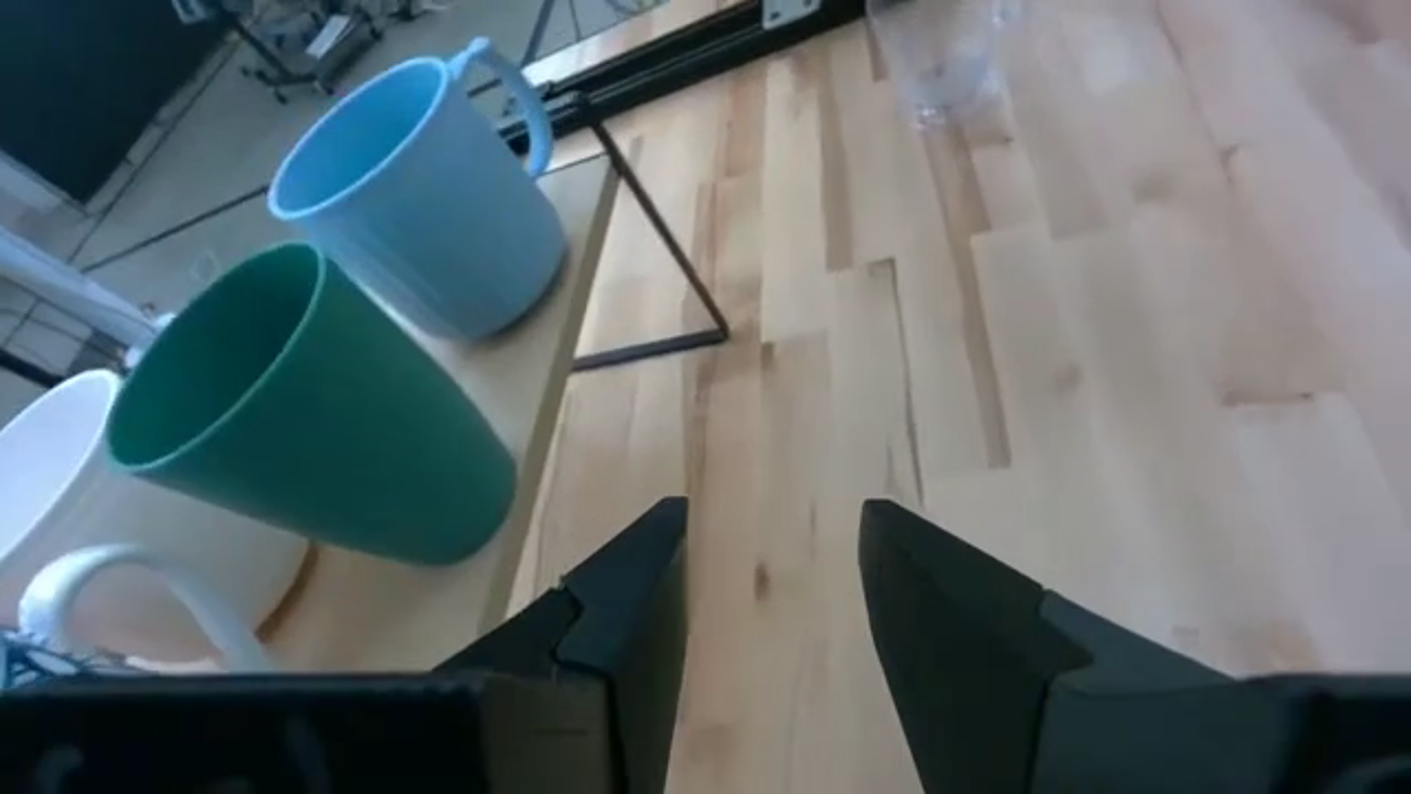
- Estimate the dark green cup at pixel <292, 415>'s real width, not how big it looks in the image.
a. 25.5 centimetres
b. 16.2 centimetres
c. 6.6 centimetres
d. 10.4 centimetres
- c
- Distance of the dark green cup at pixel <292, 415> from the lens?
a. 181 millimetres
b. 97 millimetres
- a
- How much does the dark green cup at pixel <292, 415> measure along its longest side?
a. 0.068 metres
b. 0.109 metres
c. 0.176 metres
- b
